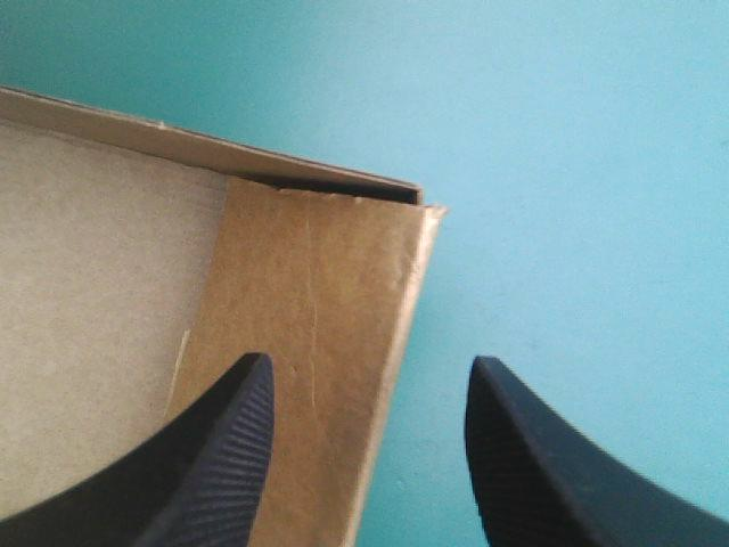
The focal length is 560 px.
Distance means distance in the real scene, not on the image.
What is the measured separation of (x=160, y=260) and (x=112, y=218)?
2.6 centimetres

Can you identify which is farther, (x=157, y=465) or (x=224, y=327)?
(x=224, y=327)

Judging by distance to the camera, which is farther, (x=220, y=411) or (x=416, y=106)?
(x=416, y=106)

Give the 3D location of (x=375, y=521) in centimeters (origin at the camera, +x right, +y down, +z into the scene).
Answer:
(0.5, 12.0, 24.8)

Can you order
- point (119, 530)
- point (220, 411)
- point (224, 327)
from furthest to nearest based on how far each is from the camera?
point (224, 327) > point (220, 411) > point (119, 530)

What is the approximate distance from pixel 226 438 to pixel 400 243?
0.060m

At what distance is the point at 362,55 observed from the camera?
0.240m

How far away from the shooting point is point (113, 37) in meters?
0.238

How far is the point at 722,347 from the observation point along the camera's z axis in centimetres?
24.7

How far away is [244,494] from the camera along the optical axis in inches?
3.91

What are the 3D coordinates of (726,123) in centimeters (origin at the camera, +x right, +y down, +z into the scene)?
(15.6, -5.3, 24.3)

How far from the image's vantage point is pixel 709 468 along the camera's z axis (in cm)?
24.9

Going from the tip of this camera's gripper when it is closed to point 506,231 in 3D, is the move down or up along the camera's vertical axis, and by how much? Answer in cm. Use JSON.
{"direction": "up", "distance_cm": 3.9}

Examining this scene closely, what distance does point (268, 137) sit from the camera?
0.241 m

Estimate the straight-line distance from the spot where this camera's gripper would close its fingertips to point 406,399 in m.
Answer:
0.130

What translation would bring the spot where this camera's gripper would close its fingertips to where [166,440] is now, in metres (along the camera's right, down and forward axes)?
(-0.030, -0.004, -0.039)

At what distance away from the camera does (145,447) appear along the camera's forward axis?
0.269 ft

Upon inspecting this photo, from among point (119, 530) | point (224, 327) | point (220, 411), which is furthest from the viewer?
point (224, 327)

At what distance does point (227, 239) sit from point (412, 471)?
0.421 ft

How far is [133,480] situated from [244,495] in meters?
0.031

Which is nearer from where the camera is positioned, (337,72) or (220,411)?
(220,411)

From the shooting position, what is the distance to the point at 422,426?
247mm

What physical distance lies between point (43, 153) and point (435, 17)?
0.564 ft

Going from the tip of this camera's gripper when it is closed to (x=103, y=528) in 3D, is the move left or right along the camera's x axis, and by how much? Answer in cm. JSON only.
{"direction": "left", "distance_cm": 2.9}

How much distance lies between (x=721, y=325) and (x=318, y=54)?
8.27 inches

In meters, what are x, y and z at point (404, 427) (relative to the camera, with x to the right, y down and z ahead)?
(0.018, 0.079, 0.247)

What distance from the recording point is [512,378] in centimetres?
10.7
